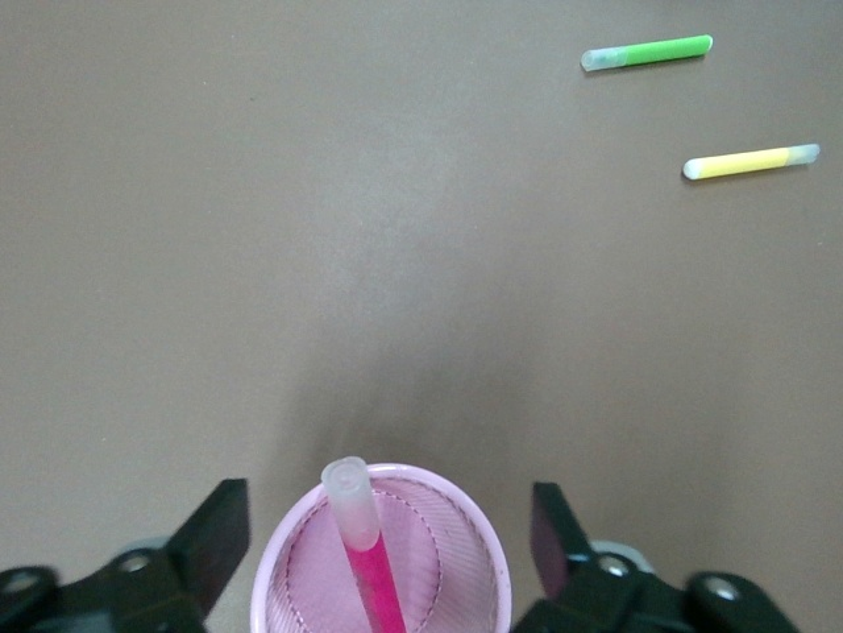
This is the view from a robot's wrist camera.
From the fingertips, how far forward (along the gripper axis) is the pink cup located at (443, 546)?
About 8.4 centimeters along the axis.
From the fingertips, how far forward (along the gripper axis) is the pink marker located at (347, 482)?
About 0.9 centimeters along the axis.
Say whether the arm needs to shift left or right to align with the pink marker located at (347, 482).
Confirmed: left.
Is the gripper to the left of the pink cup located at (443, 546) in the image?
yes
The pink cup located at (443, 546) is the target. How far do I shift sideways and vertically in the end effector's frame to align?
It's 1.9 centimeters to the right and 5.7 centimeters down.
